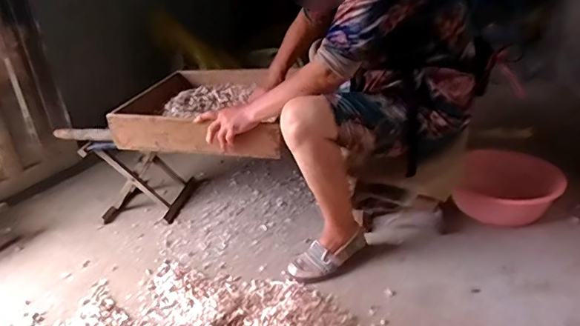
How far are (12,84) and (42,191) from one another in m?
0.450

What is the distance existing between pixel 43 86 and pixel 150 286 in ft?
3.713

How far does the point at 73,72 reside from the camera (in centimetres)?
210.0

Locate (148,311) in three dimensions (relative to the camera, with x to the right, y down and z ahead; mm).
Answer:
(-382, 402, 1300)

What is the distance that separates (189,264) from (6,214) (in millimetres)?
869

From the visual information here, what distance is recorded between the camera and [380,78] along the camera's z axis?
1281 millimetres

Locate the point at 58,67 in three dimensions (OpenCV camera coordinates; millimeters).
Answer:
(-988, -406, 2050)

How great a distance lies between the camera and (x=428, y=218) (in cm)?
164.8

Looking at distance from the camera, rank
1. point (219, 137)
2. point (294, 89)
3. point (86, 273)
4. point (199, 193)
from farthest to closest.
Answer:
1. point (199, 193)
2. point (86, 273)
3. point (219, 137)
4. point (294, 89)

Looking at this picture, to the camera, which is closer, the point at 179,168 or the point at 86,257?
the point at 86,257

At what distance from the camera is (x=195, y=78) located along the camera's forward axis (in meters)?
1.833

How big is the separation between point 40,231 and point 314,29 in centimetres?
121.8

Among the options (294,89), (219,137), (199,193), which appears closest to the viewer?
(294,89)

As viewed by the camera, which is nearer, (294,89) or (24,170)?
(294,89)

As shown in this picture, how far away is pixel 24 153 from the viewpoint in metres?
1.980

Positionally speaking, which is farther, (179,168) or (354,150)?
(179,168)

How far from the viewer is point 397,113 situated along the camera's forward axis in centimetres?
120.9

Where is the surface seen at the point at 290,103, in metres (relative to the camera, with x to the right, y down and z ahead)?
(0.001, -0.140, 1.130)

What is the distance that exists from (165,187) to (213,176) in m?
0.202

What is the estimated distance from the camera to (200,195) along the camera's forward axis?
1.850m

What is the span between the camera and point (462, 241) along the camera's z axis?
148.7cm

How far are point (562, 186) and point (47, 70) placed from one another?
2.012m

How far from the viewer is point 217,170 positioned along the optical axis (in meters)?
2.013
